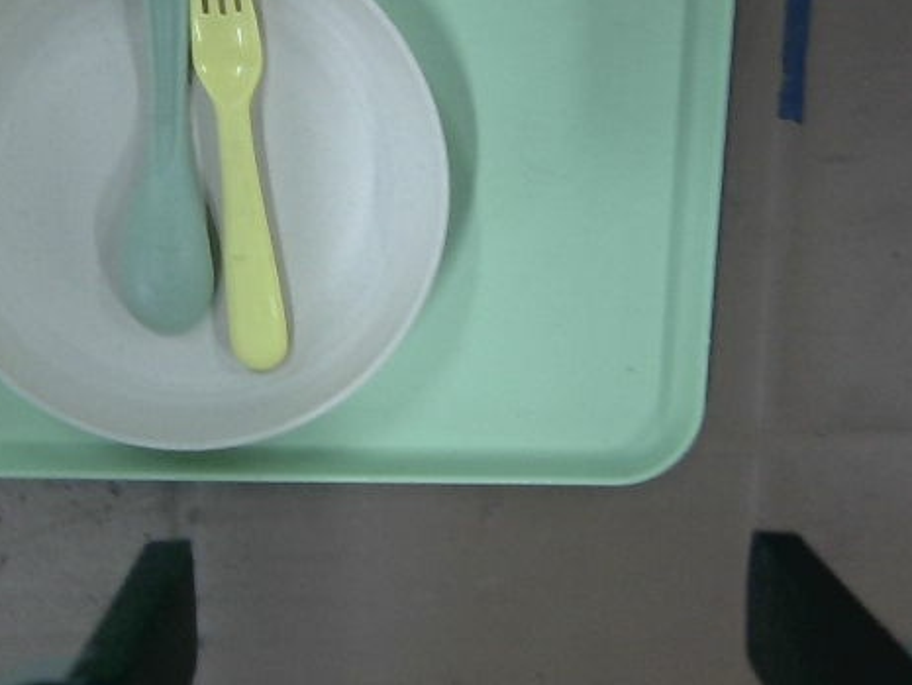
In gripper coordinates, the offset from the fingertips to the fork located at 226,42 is 78 millimetres left, 109 millimetres up and 190 millimetres forward.
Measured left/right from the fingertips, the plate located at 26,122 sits 156 millimetres left.
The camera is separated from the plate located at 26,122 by 347 millimetres.
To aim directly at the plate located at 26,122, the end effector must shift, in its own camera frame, up.
